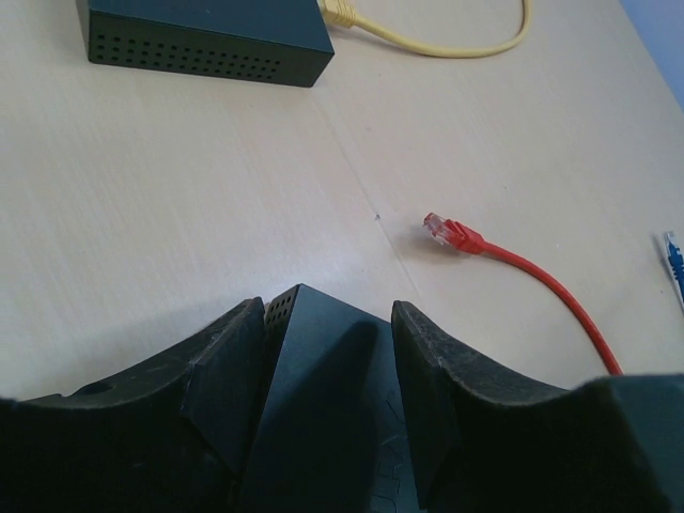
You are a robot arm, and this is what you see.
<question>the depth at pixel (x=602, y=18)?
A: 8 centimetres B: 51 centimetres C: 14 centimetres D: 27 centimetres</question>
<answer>B</answer>
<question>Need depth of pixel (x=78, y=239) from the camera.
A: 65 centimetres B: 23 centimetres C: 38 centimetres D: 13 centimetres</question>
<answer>D</answer>
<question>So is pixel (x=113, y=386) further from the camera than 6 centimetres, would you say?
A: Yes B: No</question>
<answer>A</answer>
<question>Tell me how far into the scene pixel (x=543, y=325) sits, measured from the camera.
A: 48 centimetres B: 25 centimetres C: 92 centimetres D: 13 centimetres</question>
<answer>B</answer>
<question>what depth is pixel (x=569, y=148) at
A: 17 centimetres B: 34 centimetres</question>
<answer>B</answer>
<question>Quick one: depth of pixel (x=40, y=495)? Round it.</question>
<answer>5 centimetres</answer>
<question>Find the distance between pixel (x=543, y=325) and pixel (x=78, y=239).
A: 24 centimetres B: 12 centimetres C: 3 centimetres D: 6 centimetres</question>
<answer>A</answer>
